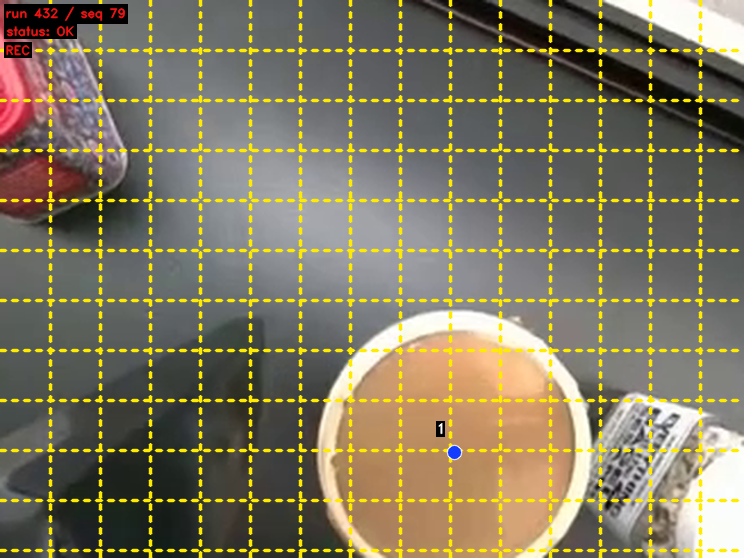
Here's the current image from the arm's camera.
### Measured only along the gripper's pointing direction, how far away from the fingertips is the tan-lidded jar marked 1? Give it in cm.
roughly 3.3 cm

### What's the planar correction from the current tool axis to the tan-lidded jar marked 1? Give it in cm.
0.8 cm left; 4.4 cm down

